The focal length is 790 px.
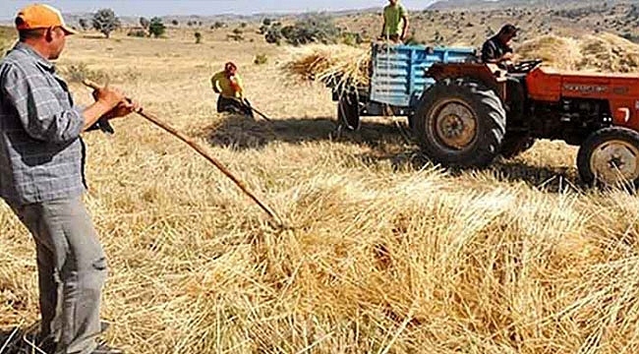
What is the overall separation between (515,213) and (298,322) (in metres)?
1.61

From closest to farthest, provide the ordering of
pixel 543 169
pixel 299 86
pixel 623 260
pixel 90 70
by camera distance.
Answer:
pixel 623 260 → pixel 543 169 → pixel 299 86 → pixel 90 70

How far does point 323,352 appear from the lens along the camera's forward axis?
13.0ft

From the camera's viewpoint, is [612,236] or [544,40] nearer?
[612,236]

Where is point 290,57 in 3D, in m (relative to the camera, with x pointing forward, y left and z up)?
(10.75, 0.39, 1.62)

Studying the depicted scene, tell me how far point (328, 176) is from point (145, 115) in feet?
6.92

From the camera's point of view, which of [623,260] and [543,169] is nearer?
[623,260]

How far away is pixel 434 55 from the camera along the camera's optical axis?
9.84m

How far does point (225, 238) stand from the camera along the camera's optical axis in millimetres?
5125

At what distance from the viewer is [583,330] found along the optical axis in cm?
412

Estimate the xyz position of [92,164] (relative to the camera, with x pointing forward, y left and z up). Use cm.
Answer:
(802, 229, 12)

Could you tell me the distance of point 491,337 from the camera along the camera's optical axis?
4082 mm

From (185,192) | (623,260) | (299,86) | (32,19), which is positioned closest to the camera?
(32,19)

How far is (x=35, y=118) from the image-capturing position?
3.36 meters

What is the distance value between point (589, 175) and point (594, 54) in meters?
5.90

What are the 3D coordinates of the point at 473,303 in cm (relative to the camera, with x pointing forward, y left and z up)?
(434, -84, -69)

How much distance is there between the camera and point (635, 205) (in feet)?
16.9

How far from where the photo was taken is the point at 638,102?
290 inches

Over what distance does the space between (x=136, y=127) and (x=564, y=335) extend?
7549mm

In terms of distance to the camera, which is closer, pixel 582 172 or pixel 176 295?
pixel 176 295

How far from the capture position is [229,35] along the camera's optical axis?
69.7 metres

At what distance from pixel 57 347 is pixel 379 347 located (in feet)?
5.20

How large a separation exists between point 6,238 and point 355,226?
2.48 meters
